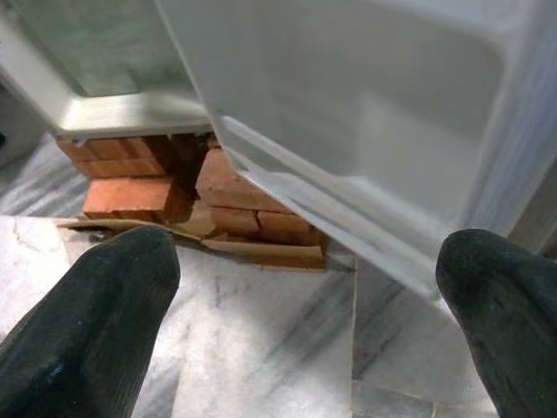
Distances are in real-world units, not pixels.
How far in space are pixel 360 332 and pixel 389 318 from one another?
0.192 feet

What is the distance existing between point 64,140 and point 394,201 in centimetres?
67.8

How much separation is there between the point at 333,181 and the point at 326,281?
0.357 metres

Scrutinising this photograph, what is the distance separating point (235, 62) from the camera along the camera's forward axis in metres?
0.447

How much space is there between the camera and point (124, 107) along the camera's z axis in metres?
0.807

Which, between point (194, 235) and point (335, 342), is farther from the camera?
point (194, 235)

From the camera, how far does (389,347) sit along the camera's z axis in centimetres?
71.5

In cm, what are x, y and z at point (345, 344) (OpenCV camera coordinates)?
(11.7, 23.8, 73.2)

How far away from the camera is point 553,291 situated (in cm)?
6.6

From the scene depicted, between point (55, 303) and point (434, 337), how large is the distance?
73.9 centimetres

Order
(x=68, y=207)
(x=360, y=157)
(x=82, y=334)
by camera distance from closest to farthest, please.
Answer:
(x=82, y=334) → (x=360, y=157) → (x=68, y=207)

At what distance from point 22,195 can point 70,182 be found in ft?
0.437

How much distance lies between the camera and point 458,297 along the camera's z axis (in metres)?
0.092

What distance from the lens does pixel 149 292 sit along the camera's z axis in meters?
0.083

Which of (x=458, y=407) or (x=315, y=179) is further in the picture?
(x=458, y=407)

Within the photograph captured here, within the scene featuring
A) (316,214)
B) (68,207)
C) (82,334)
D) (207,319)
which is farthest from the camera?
(68,207)

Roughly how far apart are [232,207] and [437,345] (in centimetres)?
42.9

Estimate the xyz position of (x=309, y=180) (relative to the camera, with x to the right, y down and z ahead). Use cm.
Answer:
(3.8, -3.4, 51.3)

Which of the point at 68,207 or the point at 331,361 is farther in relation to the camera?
the point at 68,207

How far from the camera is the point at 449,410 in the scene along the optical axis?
645 millimetres

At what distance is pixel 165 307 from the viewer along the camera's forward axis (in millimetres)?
97

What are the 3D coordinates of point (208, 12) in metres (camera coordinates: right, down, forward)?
(-0.067, -0.189, 0.411)

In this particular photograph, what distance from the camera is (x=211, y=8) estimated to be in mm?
406
